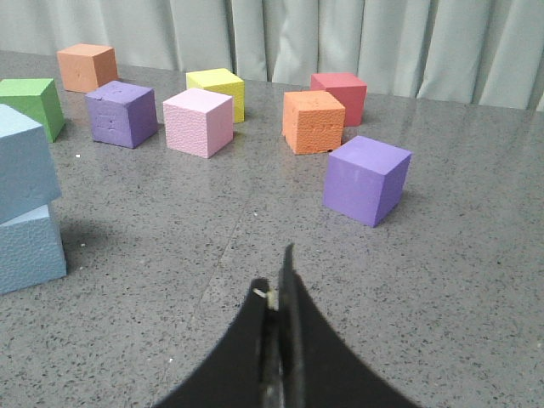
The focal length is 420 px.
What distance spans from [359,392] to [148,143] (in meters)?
0.509

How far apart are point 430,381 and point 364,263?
0.111 meters

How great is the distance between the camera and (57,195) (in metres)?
0.321

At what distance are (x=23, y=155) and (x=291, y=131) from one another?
315 millimetres

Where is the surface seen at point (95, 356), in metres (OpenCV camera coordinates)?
(-0.114, 0.107, 0.278)

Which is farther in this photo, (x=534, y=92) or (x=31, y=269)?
(x=534, y=92)

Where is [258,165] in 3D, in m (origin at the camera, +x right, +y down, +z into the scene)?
(-0.013, -0.035, 0.500)

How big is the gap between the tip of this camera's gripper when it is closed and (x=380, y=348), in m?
0.204

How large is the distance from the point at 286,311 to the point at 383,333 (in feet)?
0.771

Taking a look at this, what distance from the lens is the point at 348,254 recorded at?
372 millimetres

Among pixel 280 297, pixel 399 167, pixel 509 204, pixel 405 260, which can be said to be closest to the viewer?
pixel 280 297

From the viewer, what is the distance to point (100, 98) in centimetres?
49.9

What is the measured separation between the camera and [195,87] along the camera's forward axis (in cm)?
56.7

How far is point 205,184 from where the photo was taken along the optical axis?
458 millimetres

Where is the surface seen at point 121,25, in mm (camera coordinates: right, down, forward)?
(-270, -310, 773)

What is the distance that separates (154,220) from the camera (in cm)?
40.1

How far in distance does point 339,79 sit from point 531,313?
384 mm

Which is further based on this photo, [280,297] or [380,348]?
[380,348]

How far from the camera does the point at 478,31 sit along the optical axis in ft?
2.136

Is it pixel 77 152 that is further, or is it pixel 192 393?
pixel 77 152

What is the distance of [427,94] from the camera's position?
0.715 m

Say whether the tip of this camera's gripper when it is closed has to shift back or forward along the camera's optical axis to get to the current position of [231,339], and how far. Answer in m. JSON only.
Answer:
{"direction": "back", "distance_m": 0.034}

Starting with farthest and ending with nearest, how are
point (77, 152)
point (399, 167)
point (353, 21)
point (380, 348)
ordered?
1. point (353, 21)
2. point (77, 152)
3. point (399, 167)
4. point (380, 348)

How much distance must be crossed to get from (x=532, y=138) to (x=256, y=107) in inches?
15.85

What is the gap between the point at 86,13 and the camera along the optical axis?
0.779 m

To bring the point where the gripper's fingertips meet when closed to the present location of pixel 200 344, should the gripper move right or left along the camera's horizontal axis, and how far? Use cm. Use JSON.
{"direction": "left", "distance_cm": 5.0}

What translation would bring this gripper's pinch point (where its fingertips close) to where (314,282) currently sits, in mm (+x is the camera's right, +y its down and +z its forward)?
(34, 40, 225)
